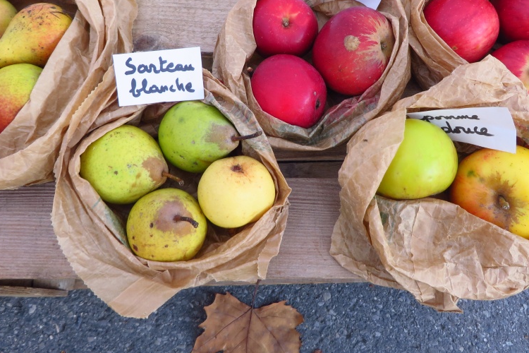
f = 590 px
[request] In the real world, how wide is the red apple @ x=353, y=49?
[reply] 0.066 m
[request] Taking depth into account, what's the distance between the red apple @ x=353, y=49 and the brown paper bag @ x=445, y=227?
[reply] 0.140 m
